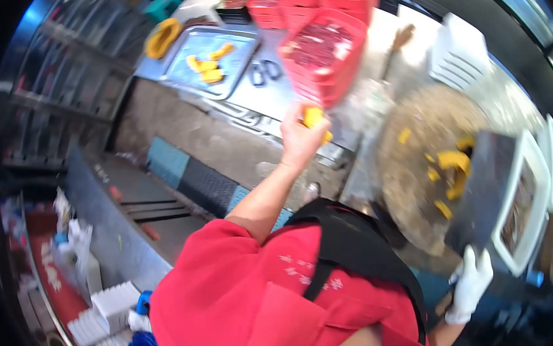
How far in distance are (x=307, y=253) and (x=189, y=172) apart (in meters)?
1.456

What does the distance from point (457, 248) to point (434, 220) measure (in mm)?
96

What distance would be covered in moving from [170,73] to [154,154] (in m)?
1.166

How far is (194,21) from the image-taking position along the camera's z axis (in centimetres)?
60.4

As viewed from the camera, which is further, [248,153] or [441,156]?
[248,153]

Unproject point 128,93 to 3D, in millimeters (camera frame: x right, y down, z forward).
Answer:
(-1526, -801, 1511)

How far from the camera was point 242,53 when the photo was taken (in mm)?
541

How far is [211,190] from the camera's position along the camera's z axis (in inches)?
54.94

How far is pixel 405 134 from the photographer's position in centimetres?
35.5

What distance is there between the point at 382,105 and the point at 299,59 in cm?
23.2

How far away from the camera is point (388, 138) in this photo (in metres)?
0.371

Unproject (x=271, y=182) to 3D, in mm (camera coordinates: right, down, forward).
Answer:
(-8, 16, 346)

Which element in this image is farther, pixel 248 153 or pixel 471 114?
pixel 248 153

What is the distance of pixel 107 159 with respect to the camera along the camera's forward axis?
1.565 m

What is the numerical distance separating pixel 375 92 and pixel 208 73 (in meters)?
0.482

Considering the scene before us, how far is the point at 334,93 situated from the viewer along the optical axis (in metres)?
0.411

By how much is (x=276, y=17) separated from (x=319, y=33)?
22.5 cm

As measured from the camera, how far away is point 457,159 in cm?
28.4

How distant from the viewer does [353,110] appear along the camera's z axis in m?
0.440

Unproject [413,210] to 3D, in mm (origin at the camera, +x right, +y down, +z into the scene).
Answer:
(283, 78, 342)
